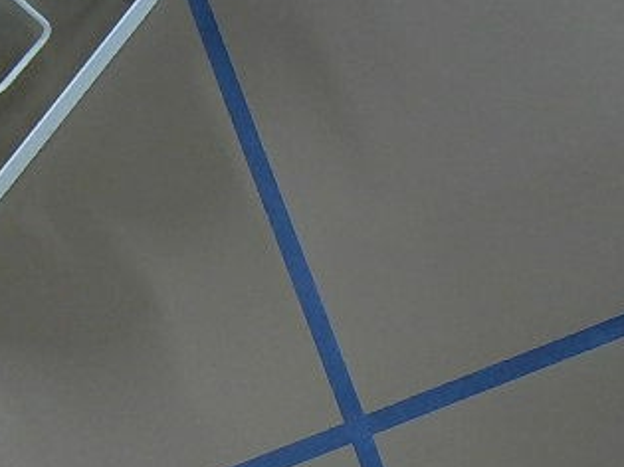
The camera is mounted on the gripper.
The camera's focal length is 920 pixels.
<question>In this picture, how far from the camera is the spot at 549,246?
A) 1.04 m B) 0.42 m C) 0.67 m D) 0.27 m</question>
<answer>B)</answer>
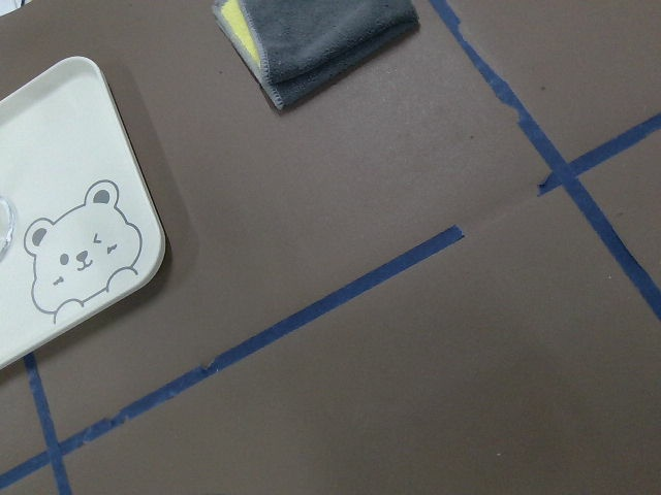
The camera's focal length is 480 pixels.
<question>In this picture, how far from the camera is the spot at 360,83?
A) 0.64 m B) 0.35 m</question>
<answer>B)</answer>
